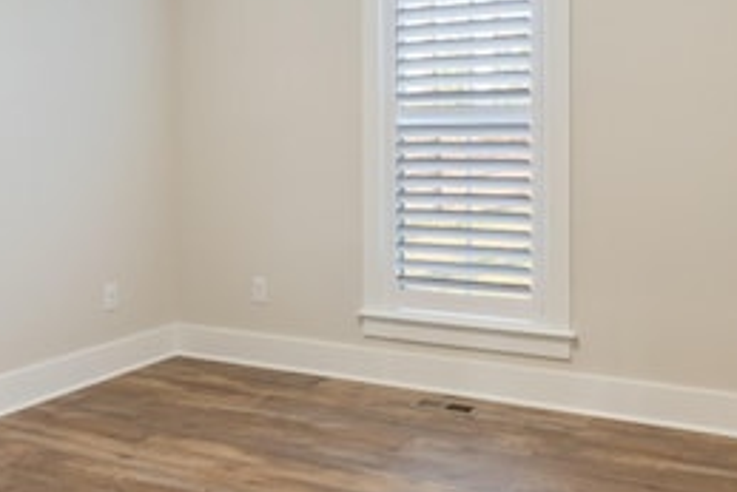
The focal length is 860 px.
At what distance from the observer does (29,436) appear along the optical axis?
11.1 ft

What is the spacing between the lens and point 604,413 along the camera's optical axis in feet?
11.6

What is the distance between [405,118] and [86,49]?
4.94 feet

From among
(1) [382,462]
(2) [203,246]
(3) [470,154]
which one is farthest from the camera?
(2) [203,246]

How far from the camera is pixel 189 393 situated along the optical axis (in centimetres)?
389

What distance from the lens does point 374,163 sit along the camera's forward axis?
3915 millimetres

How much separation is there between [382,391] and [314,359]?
17.1 inches

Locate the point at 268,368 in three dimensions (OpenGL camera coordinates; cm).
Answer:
(-49, -58, -429)

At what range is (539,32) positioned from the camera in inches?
137

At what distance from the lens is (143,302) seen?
436 centimetres

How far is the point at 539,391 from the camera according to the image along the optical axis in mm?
3675

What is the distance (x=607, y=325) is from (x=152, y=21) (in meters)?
2.62

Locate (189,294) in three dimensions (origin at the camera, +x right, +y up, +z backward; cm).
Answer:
(-94, -24, -453)

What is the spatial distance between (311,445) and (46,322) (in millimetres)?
1395

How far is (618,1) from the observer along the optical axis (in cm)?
332

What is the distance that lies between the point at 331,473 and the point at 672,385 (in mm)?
1403

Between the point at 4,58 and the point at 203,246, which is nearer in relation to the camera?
the point at 4,58

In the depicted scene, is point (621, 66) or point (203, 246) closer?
point (621, 66)

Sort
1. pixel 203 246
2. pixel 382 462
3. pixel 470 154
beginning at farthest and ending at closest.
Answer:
1. pixel 203 246
2. pixel 470 154
3. pixel 382 462

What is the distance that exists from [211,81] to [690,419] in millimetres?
2696

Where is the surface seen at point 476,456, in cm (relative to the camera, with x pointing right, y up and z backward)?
(38, -73, -313)

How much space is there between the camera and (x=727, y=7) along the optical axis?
314 centimetres

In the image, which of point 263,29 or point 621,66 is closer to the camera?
point 621,66
